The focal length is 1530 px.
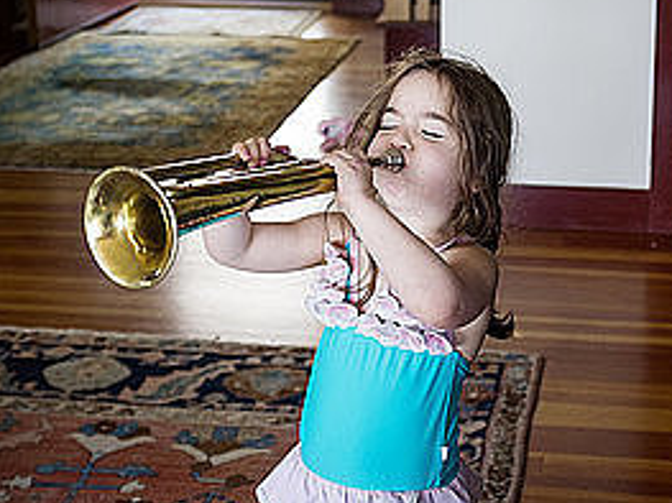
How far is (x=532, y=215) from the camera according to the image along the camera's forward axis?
395 centimetres

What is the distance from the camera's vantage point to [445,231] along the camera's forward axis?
1.63m

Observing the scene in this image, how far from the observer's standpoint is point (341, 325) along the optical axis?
5.50 feet

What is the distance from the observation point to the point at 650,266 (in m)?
3.67

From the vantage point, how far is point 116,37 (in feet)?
20.6

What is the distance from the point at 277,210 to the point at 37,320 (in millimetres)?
923

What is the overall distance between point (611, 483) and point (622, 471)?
5cm

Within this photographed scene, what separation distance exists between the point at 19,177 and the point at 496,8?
1.53 m

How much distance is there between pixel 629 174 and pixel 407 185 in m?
2.36

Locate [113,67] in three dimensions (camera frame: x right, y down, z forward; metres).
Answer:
(-0.83, -0.69, 5.75)

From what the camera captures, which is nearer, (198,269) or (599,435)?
(599,435)

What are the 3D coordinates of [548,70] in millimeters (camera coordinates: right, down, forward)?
(536, -458, 3836)

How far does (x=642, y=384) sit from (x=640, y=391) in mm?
38

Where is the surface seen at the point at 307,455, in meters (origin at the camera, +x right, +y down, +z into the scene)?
(-0.03, 0.23, 1.73)

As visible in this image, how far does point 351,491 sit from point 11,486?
45.6 inches

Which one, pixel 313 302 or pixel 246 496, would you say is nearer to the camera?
pixel 313 302

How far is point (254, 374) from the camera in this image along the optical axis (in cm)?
310

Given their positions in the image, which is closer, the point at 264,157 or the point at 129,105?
the point at 264,157

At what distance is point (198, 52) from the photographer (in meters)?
5.99

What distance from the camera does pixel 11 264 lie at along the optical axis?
150 inches

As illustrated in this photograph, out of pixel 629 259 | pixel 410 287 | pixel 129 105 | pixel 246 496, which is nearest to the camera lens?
pixel 410 287

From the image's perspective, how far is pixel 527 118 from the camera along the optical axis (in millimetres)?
3893

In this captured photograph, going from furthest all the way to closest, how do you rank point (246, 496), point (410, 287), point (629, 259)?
point (629, 259) > point (246, 496) > point (410, 287)
